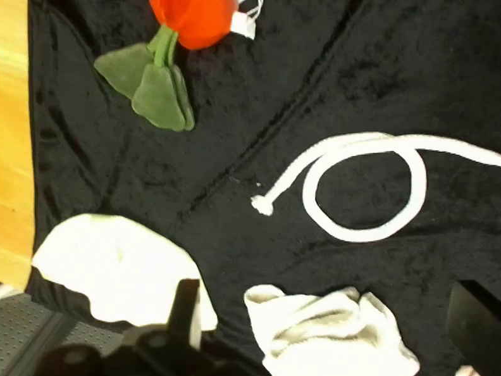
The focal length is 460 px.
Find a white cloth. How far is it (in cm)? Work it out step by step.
Position in the image: (336, 352)
Edge pixels: (259, 345), (399, 335)
Size in pixels = sqrt((399 - 259)**2 + (345 - 335)**2) = 140 px
Physical size ~ 17.9 cm
Depth = focal length * physical size / size in pixels = 460 * 17.9 / 140 = 58.8 cm
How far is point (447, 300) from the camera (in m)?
0.54
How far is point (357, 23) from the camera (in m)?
0.44
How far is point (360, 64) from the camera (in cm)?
45.6
